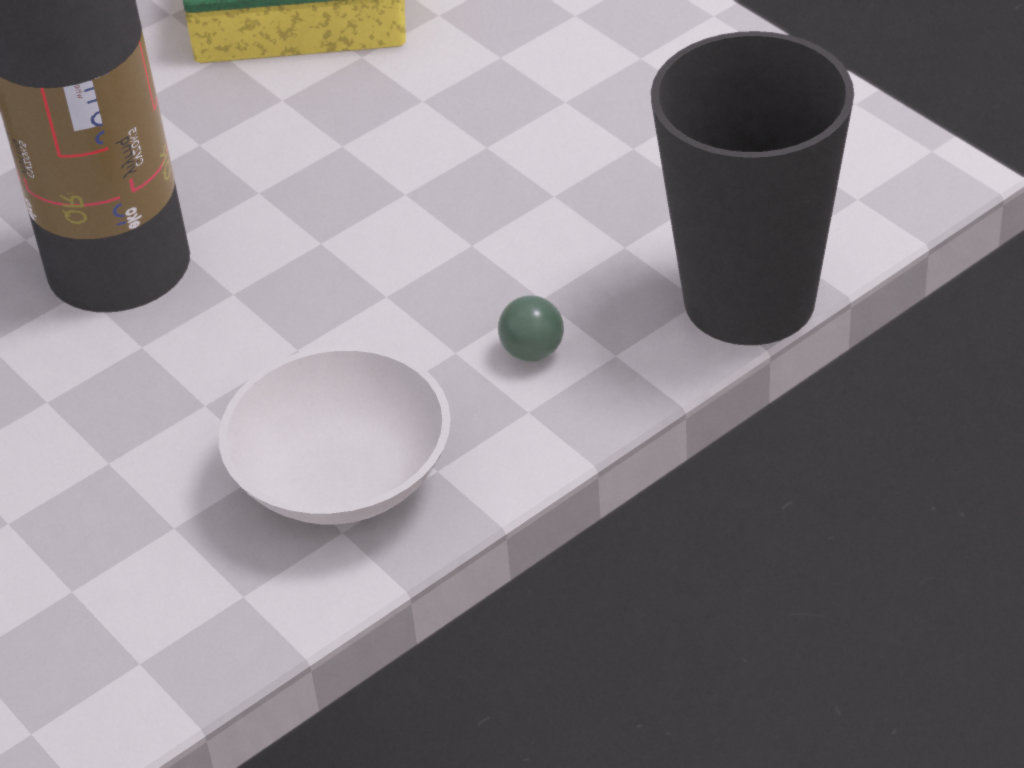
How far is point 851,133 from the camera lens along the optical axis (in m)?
1.001

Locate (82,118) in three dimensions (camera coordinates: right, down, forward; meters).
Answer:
(-0.162, -0.100, 0.881)

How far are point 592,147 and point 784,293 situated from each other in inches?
5.83

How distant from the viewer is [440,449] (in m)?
0.848

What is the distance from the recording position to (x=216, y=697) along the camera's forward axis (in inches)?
31.84

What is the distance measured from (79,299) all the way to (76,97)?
0.105 metres

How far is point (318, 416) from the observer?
89.2 cm

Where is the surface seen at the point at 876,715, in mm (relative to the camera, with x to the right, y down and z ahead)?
(261, 237, 1675)

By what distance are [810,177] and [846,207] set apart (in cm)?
12.3

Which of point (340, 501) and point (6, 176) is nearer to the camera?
point (340, 501)

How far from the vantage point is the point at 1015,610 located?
5.688ft

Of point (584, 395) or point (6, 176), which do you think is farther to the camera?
point (6, 176)

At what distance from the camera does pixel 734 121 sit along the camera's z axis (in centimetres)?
90.6

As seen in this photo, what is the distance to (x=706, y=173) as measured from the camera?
84.6 centimetres

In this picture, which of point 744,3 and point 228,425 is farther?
point 744,3

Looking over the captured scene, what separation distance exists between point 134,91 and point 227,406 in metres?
0.127

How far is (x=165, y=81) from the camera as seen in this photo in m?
1.057

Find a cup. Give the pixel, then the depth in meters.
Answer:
(751, 199), 0.849 meters
